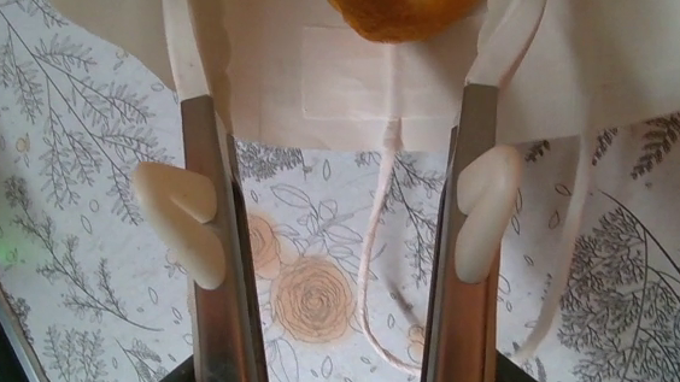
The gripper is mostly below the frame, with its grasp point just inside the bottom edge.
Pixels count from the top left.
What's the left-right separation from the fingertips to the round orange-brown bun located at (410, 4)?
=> Right: 2.3 cm
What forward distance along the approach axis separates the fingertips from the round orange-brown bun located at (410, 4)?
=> About 9.6 cm
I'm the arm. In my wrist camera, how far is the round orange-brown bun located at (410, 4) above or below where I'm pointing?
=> Up: 6.4 cm
